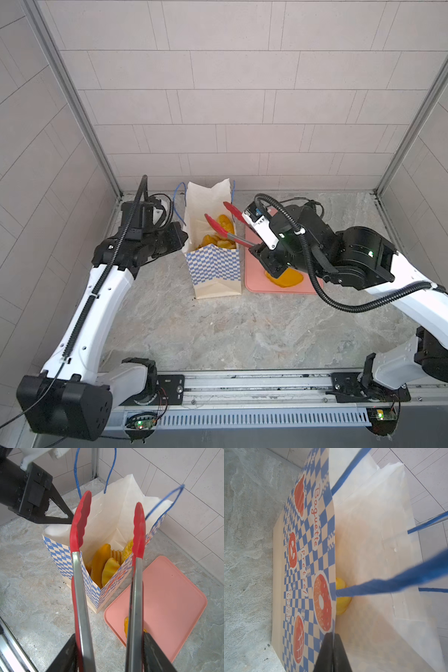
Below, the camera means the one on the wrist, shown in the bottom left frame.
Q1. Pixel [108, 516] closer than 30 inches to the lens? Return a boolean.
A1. True

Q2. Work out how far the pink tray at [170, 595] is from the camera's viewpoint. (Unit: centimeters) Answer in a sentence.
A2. Looking through the camera, the pink tray at [170, 595] is about 50.9 centimeters away.

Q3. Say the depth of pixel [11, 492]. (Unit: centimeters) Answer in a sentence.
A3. The estimated depth of pixel [11, 492] from the camera is 18.1 centimeters.

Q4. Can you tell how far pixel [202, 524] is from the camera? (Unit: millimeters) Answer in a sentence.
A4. From where the picture was taken, pixel [202, 524] is about 537 millimeters away.

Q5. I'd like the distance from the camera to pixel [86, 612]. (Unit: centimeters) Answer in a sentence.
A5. The depth of pixel [86, 612] is 7.9 centimeters.

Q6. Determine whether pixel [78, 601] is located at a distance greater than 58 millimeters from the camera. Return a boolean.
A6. True

